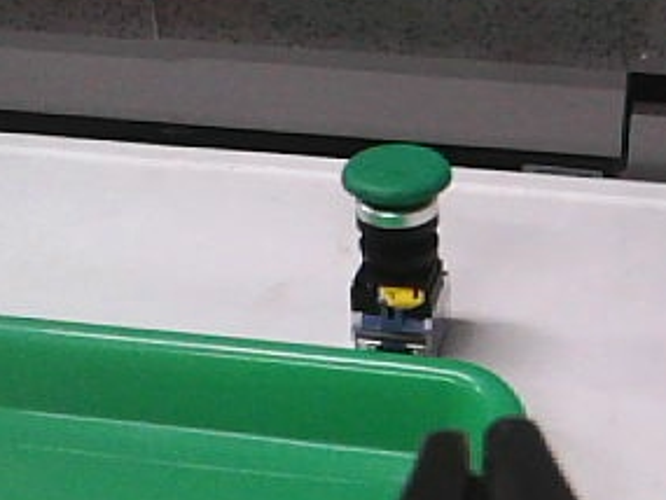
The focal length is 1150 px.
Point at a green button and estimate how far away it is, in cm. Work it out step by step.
Pixel: (396, 178)
Edges: (342, 177), (449, 177)
Span in the image = 449 − 342 = 107 px
Physical span ≈ 3.7 cm
Distance from the camera = focal length × physical span / span in the image = 1150 × 3.7 / 107 = 39.8 cm
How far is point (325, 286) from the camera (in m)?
0.474
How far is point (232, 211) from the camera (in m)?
0.529
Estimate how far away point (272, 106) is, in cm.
57.7
